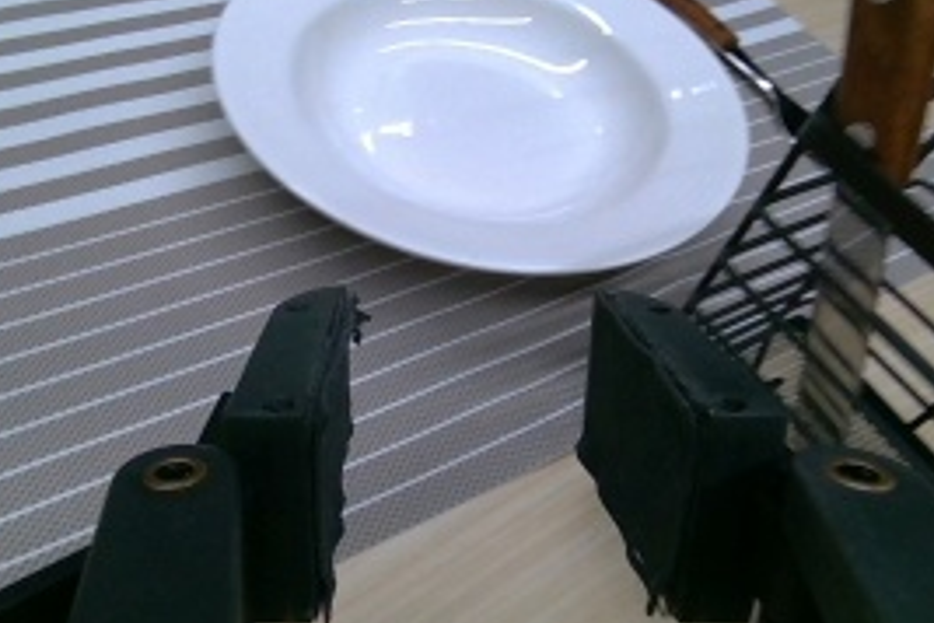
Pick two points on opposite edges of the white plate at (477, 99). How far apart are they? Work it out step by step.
Actual size ≈ 20.3 cm
Edges: (219, 37), (742, 168)
Apparent size = √((742 - 219)² + (168 - 37)²) = 539 px
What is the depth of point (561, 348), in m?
0.266
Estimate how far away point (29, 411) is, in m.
0.226
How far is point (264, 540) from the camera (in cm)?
7.7
